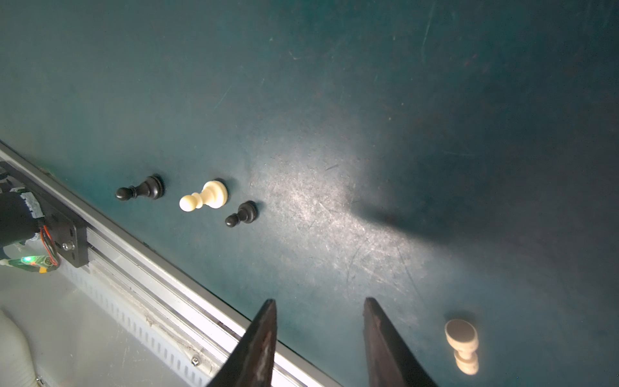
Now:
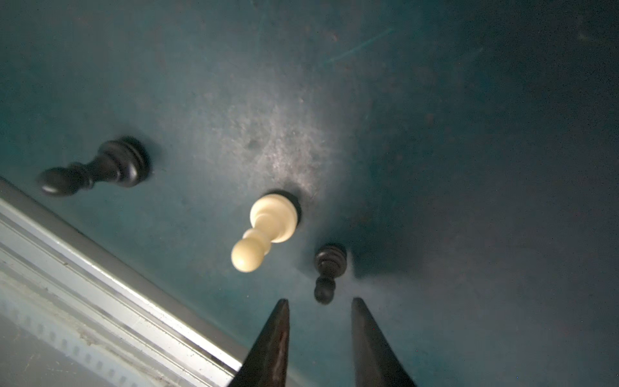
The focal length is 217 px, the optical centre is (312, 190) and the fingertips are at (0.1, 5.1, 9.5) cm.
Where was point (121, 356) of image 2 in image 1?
[167, 332]
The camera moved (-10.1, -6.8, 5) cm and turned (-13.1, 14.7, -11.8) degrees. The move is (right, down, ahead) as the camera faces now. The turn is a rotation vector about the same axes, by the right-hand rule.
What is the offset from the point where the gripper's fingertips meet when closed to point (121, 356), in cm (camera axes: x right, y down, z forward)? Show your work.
Match in image 1: (167, 332)
Lens distortion: small
Corrected for the turn = (167, 332) rotated by (13.1, -14.7, 11.8) degrees = (65, 254)
Parallax in y = 254 - 356 = -102 px
Pixels from centre = 254 - 190 = 64 px
Depth = (focal length * move down - pixels from centre * move ahead) / parallax = (217 * (-6.8) - 64 * 5) / (-102) = (-1475.6 - 320) / (-102) = -1795.6 / (-102) = 17.6 cm
Right of the camera ≈ -15.5 cm
Down from the camera ≈ 12.6 cm
Offset = (right, down, depth) - fingertips = (-15.5, 12.6, 17.6) - (0.1, 5.1, 9.5) = (-15.6, 7.5, 8.1) cm
Between the fingers? no
